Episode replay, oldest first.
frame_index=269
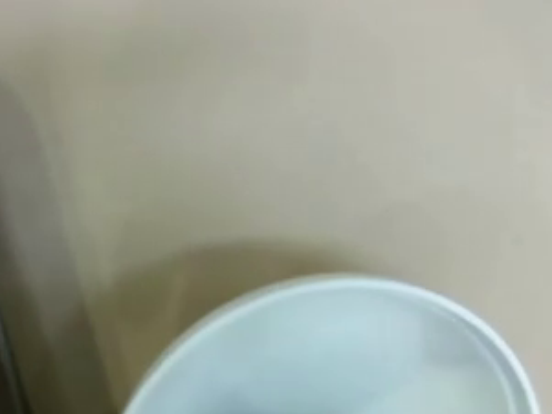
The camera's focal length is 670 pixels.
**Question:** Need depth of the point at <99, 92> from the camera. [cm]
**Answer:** It's roughly 16.7 centimetres from the lens.

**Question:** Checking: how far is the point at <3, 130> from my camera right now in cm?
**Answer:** Estimated at 16.1 centimetres.

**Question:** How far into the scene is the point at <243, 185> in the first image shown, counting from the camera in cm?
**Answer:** Depth: 18.0 centimetres.

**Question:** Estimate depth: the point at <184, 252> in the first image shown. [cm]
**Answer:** About 17.6 centimetres from the camera.

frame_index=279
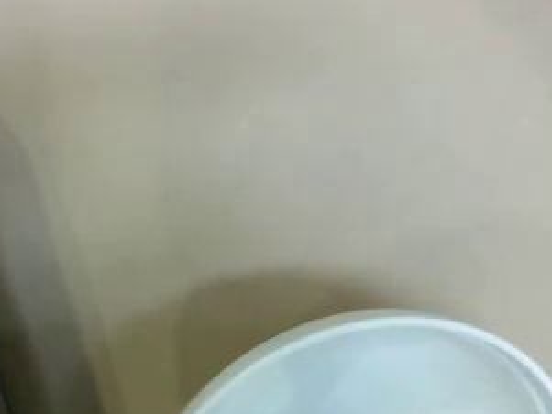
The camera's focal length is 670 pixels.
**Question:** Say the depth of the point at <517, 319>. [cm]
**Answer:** Estimated at 19.6 centimetres.

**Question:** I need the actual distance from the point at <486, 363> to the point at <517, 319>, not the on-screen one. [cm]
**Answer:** I'd say 3.5 centimetres.

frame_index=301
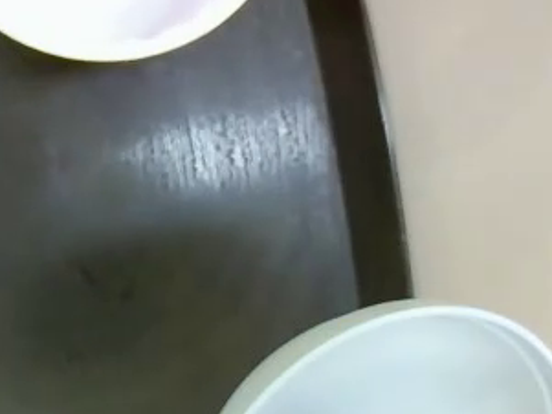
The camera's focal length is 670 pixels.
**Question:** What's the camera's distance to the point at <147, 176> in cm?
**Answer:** Somewhere near 29.3 centimetres.

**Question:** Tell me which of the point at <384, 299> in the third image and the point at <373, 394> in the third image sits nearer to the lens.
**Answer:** It looks like the point at <373, 394> in the third image is nearer.

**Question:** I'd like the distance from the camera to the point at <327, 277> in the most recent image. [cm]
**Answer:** It's roughly 32.7 centimetres from the lens.

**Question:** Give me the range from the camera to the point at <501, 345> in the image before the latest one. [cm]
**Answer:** 15.7 centimetres.

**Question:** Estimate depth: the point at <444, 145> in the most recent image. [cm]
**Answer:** Close to 34.0 centimetres.

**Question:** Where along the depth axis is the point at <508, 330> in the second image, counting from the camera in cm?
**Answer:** That's 19.5 centimetres.

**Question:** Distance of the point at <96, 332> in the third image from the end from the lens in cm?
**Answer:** About 17.0 centimetres.

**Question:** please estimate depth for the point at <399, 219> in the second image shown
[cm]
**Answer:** Approximately 18.3 centimetres.

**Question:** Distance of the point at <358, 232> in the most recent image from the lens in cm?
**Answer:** It's roughly 32.4 centimetres from the lens.

